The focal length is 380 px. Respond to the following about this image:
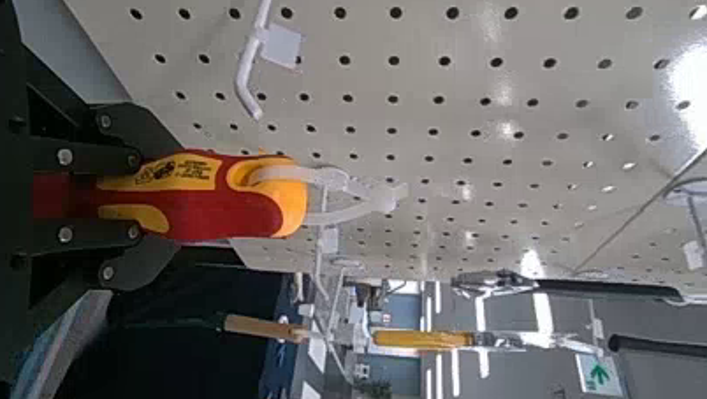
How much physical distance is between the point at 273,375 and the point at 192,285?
1.665 feet

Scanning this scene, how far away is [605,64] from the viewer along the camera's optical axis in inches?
8.24

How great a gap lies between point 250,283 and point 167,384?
46.7 cm

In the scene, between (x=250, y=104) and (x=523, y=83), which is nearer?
(x=250, y=104)

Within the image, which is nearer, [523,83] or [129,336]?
[523,83]

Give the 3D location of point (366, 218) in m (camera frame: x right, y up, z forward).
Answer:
(0.013, -0.019, 0.372)

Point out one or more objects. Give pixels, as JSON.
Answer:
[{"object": "red screwdriver", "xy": [197, 194]}, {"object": "white hook", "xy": [329, 238]}]

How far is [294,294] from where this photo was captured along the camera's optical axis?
6.067 feet

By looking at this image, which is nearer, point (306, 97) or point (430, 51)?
point (430, 51)

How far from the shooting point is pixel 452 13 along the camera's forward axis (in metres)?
0.194

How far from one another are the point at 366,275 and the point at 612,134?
1.057ft

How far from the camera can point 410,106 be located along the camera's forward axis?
24.9cm

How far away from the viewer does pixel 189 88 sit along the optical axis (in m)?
0.254

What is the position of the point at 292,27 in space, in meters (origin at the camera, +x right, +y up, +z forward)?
(-0.033, 0.095, 0.209)

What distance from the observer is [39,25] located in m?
0.257

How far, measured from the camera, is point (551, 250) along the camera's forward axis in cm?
39.4

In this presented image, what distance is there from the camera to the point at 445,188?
1.050 ft

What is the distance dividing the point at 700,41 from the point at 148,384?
5.380 ft
